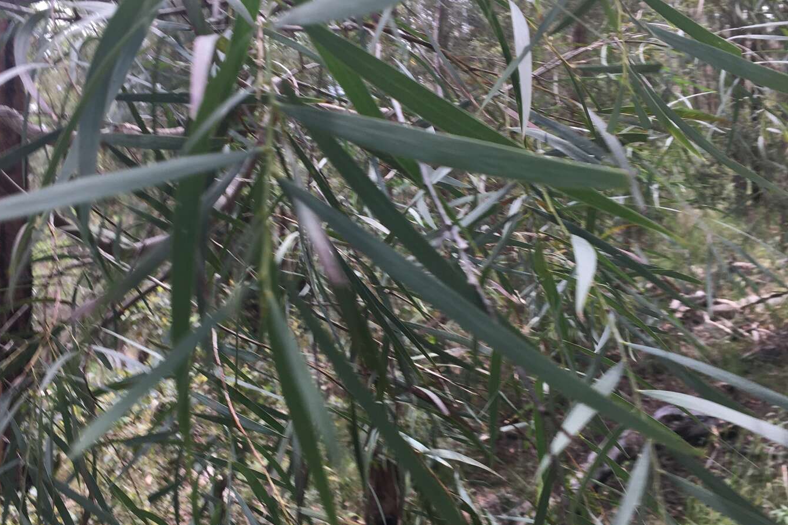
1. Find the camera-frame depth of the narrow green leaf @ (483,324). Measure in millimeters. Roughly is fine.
Maybe 308 mm.
